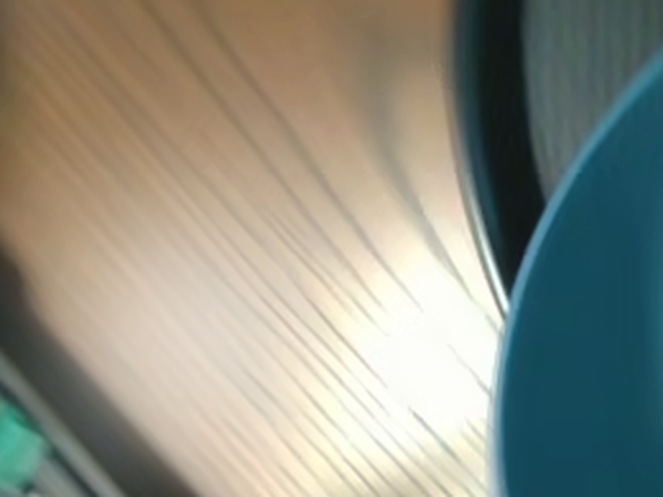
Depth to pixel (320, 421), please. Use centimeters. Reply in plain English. About 27.8 cm.
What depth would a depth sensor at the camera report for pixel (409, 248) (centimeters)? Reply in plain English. Its depth is about 25.8 cm.
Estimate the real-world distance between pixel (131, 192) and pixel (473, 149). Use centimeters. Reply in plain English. My estimate is 12.8 cm.
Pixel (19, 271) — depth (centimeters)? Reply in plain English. Approximately 33.6 cm.
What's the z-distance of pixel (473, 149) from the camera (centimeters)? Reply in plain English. Around 24.0 cm.
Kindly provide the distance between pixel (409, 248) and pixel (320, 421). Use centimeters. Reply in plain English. About 6.7 cm.
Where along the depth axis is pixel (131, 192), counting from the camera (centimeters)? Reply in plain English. 30.7 cm or so.
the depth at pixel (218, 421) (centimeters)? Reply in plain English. The camera is 29.9 cm from pixel (218, 421).
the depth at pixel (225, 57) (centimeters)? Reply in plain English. About 28.4 cm from the camera.
